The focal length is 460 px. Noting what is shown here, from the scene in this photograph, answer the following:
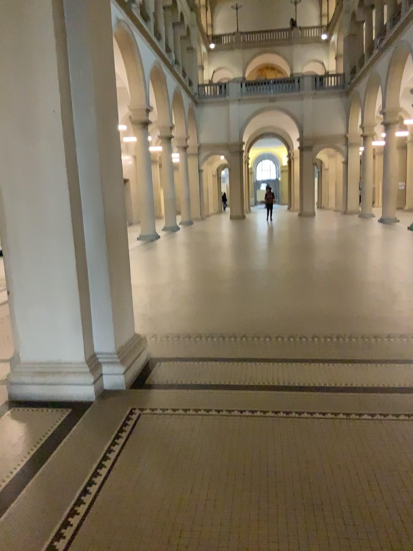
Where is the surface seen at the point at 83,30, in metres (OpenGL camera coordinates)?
(-0.93, 1.82, -3.47)

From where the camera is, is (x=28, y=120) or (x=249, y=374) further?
(x=249, y=374)

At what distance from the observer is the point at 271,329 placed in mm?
4789

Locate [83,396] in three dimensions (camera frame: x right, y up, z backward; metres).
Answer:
(-0.92, -0.96, -3.47)

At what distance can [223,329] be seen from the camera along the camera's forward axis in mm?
4879

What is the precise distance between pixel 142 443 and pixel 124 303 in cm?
131

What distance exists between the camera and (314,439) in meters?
2.83

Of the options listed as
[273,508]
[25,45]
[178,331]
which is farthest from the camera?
[178,331]

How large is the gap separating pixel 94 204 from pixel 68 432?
1731 mm

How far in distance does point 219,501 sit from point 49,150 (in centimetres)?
258

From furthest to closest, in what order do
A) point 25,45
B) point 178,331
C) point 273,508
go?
point 178,331
point 25,45
point 273,508

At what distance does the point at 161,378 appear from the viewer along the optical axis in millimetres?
3848

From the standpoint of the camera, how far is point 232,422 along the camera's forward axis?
308 centimetres

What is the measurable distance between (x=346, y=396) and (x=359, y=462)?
2.81ft

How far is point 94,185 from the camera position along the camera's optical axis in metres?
3.66

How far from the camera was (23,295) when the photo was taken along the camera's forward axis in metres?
3.53

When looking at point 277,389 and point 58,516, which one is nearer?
point 58,516

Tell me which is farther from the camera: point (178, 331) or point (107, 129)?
point (178, 331)

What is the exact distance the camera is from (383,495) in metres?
2.29

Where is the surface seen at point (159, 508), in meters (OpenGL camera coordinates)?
(-0.23, -1.16, -2.23)

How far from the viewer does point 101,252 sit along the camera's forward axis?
3.75m

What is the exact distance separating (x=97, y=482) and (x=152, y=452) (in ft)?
1.28

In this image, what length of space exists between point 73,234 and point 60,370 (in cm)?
106
